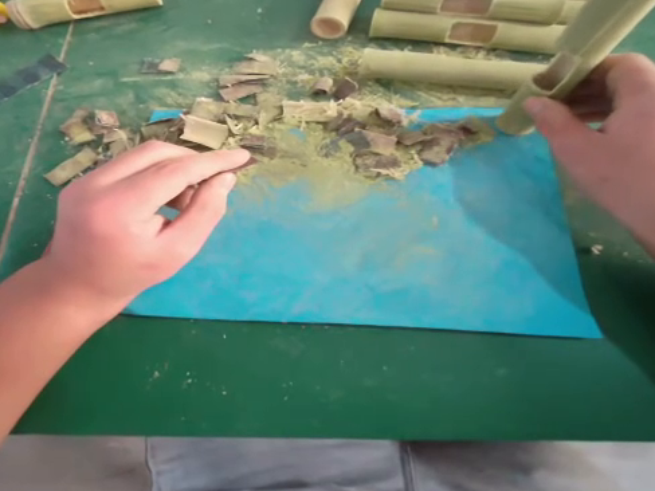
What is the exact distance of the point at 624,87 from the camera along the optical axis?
0.234m

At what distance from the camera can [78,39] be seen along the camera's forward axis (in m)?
0.350

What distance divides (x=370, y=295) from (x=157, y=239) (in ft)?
0.454

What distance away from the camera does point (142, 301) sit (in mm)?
280

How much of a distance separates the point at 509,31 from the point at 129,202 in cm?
32.7

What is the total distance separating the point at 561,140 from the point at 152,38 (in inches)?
13.72

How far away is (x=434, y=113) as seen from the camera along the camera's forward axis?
1.064ft

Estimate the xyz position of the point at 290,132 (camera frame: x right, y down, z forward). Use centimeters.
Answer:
(-2.9, -11.3, 31.6)

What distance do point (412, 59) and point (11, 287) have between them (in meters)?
0.327

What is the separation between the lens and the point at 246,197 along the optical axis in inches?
11.90

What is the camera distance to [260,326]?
276mm

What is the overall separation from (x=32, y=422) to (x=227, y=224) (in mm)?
191

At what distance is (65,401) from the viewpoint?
10.49 inches

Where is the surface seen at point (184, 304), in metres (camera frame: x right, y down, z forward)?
(-0.093, 0.049, 0.280)

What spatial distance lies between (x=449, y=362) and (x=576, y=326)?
7.8 centimetres

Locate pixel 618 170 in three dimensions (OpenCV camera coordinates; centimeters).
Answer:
(14.8, -5.3, 23.8)

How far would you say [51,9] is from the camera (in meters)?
0.333

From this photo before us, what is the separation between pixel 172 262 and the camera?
0.728ft
